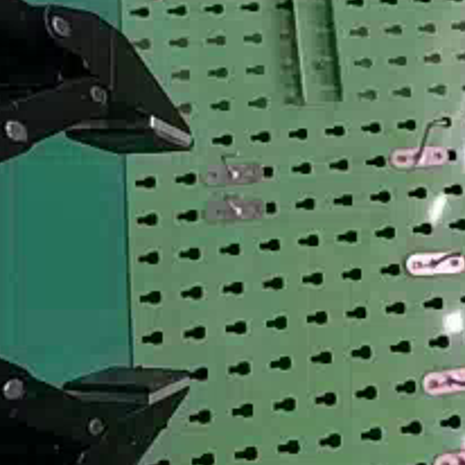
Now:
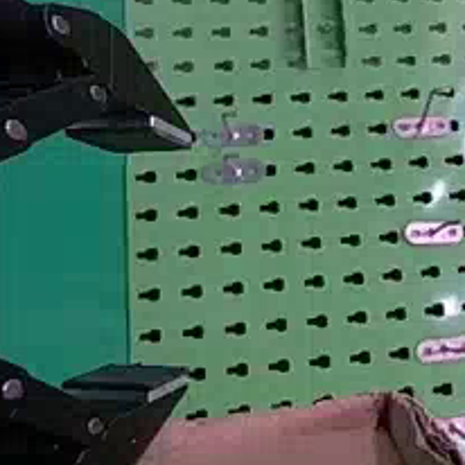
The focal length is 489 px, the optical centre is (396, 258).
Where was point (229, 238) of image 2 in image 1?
[230, 277]
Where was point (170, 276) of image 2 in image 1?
[172, 319]
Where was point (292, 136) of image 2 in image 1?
[291, 173]
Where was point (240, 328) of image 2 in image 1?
[243, 368]
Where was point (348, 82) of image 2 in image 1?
[345, 116]
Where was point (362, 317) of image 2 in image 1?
[366, 351]
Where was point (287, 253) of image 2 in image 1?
[289, 290]
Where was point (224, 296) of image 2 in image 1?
[227, 337]
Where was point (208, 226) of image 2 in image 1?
[210, 267]
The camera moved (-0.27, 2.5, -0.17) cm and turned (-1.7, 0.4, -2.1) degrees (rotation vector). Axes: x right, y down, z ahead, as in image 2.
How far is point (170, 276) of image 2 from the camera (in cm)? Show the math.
In image 1: (172, 319)
Lens distortion: small
With the camera's turn undone = (172, 319) rotated by (1.7, -0.4, 2.1) degrees = (167, 296)
Disparity in y = 296 - 276 = 20 px
Pixels from centre = 296 - 258 = 38 px
Depth = (focal length * move down - pixels from centre * move ahead) / disparity = (489 * 2.5 - 38 * (-0.17)) / 20 = (1222.5 - (-6.46)) / 20 = 1228.96 / 20 = 61.4 cm
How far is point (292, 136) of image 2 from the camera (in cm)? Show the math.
In image 1: (291, 173)
Lens distortion: small
With the camera's turn undone = (291, 173) rotated by (1.7, -0.4, 2.1) degrees = (290, 154)
Disparity in y = 154 - 136 = 18 px
Pixels from centre = 154 - 258 = -104 px
Depth = (focal length * move down - pixels from centre * move ahead) / disparity = (489 * 2.5 - (-104) * (-0.17)) / 18 = (1222.5 - 17.68) / 18 = 1204.82 / 18 = 66.9 cm
